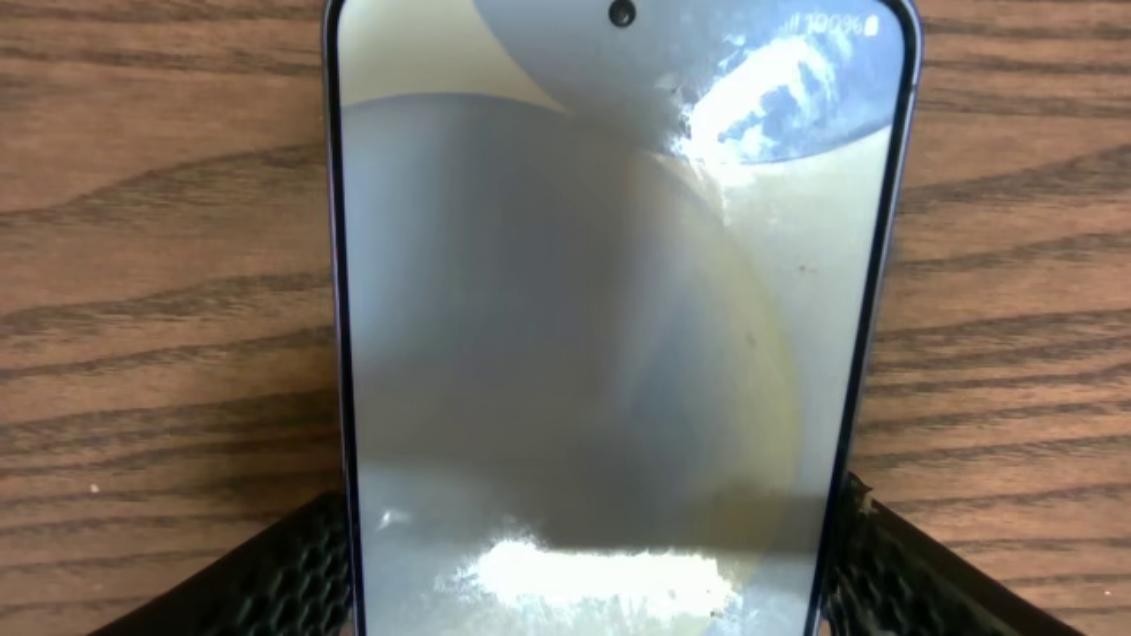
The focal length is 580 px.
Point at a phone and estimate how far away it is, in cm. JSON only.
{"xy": [619, 161], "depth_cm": 7.3}
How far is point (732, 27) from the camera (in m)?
0.069
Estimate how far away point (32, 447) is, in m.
0.094
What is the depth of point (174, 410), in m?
0.093
